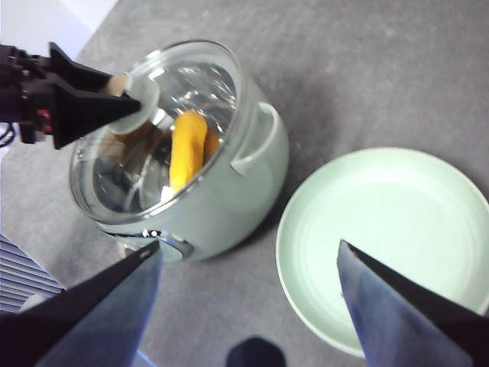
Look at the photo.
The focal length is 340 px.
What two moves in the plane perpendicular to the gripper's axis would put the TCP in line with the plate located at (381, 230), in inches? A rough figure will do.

right 5 inches, then down 4 inches

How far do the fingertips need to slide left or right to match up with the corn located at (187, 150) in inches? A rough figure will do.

left 3 inches

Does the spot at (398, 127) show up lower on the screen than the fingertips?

no

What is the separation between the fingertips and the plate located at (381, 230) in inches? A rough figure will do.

approx. 10 inches

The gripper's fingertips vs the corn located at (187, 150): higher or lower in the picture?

lower

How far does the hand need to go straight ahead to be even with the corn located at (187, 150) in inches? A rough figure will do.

approx. 11 inches

